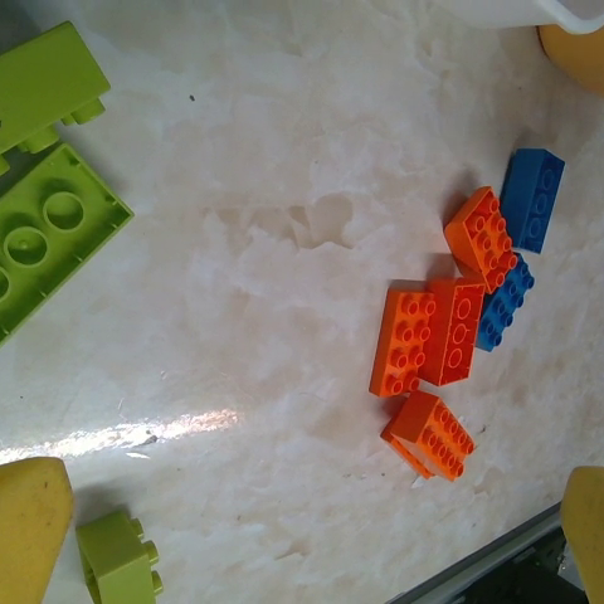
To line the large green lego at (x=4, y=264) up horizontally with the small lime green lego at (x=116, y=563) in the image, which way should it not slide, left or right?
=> Left.
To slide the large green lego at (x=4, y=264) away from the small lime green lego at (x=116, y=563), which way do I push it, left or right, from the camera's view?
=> Left.
